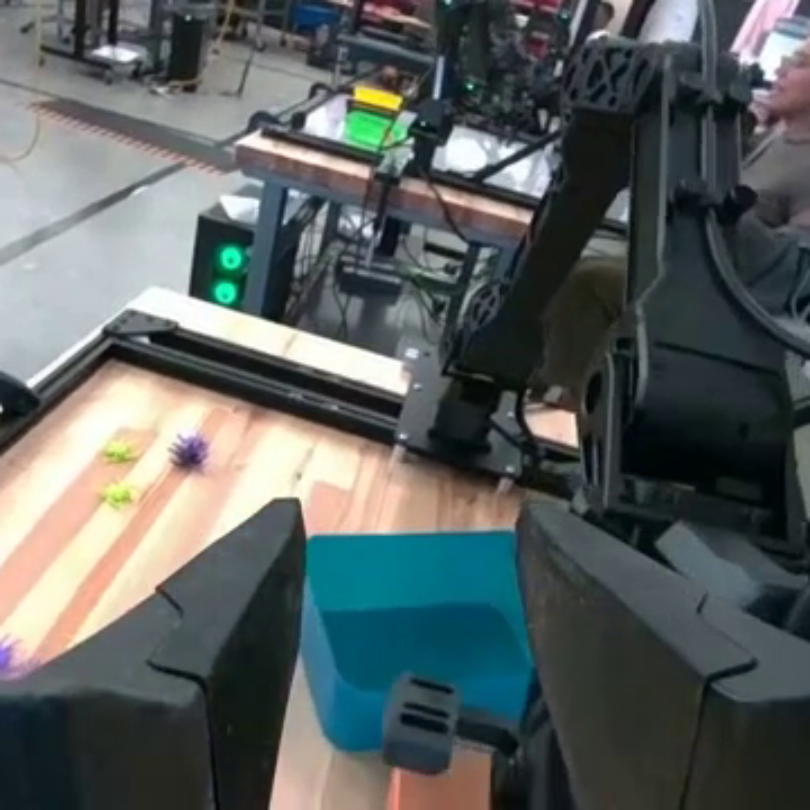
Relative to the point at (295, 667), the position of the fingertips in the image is higher.
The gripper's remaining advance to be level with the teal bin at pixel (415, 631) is 35 cm.
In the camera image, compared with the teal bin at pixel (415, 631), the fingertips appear higher.
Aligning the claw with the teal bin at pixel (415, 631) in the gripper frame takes 4 cm to the right and 28 cm down.
